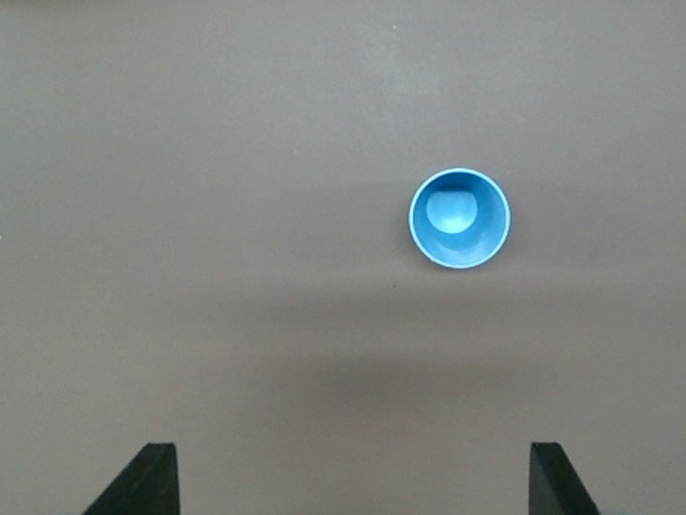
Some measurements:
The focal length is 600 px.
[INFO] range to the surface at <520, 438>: 60 centimetres
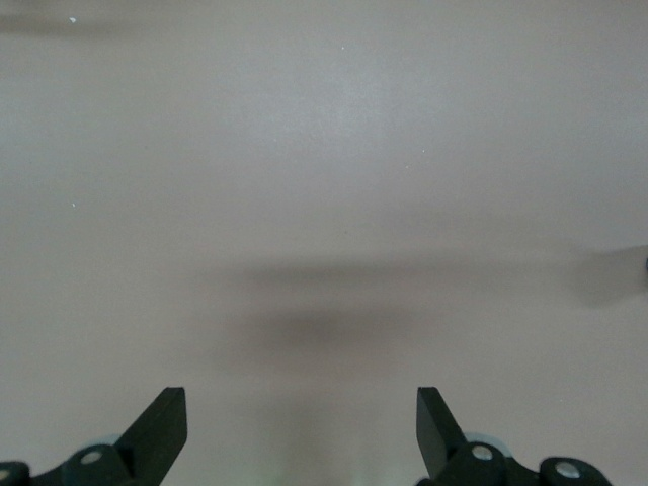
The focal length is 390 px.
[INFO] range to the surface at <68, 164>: 55 centimetres
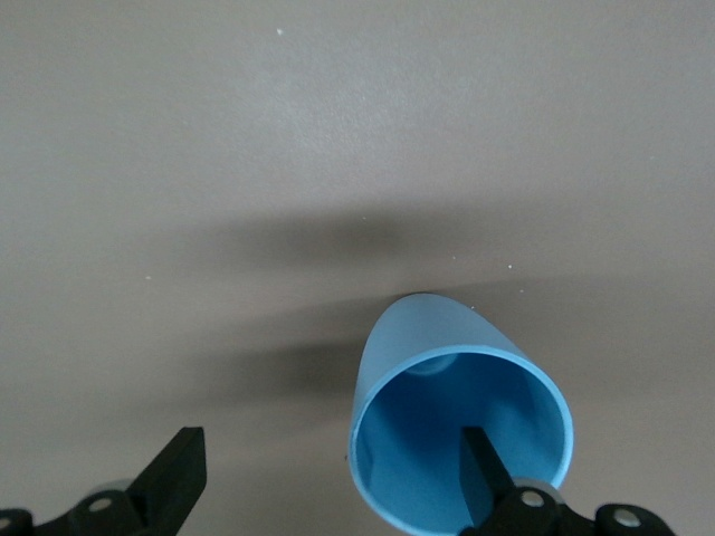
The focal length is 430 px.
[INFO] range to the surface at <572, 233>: 25 centimetres
